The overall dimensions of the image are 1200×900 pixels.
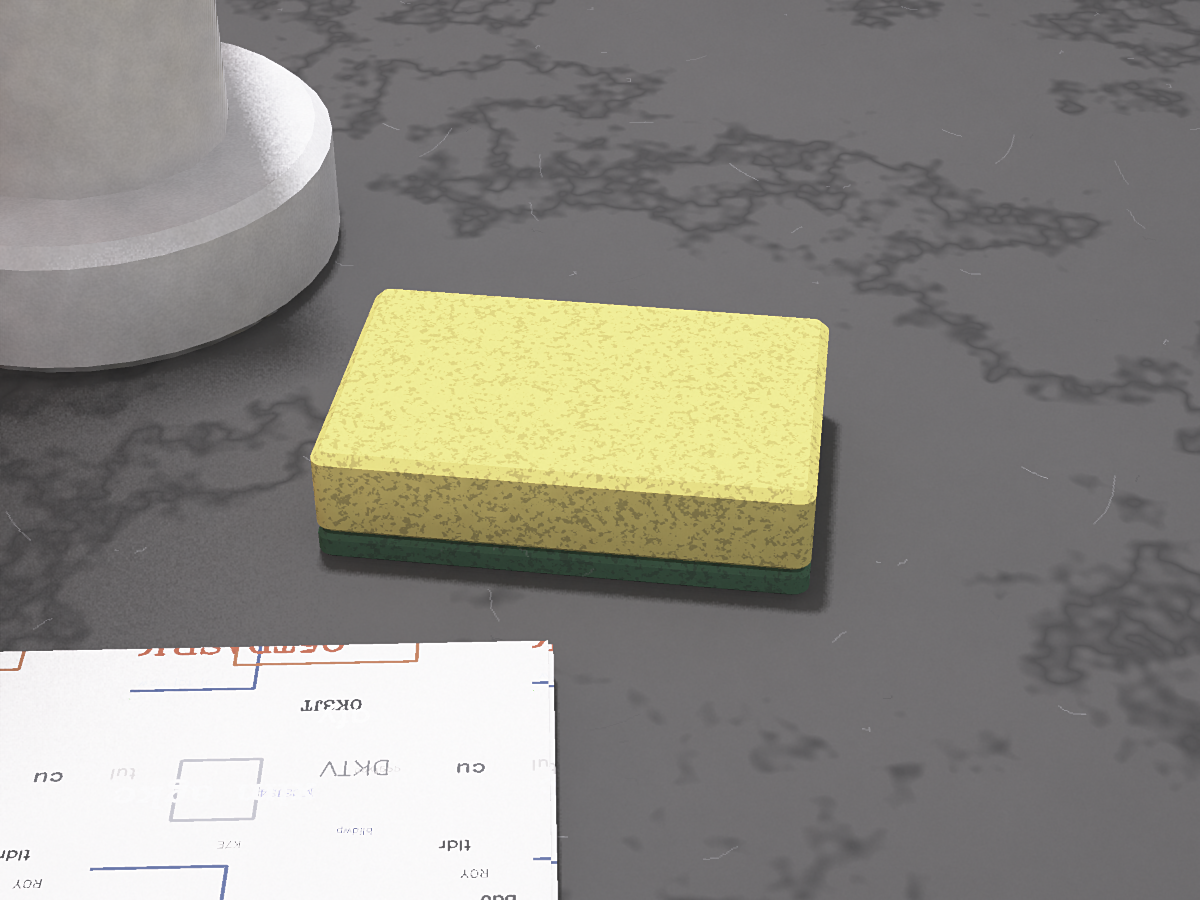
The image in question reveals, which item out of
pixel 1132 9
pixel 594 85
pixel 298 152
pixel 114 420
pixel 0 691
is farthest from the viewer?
pixel 1132 9

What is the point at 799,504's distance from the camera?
16.04 inches

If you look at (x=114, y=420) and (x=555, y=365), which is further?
(x=114, y=420)

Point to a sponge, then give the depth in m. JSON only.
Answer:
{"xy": [577, 441], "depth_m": 0.421}

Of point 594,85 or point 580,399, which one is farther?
point 594,85

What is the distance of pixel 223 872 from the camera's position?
349 millimetres

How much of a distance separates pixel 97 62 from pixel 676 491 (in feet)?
0.569

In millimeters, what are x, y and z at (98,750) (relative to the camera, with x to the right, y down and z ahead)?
(-92, 55, 373)

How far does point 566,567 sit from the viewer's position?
1.395ft

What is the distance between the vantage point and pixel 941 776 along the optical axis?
381mm

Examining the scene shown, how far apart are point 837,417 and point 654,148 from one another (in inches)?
5.42

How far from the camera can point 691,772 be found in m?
0.382

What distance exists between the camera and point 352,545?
0.429 metres

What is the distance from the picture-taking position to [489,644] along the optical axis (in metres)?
0.396

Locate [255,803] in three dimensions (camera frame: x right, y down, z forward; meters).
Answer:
(-0.061, 0.063, 0.362)

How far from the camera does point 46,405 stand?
478 mm

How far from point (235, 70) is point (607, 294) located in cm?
11.9

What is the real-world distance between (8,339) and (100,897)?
0.583ft
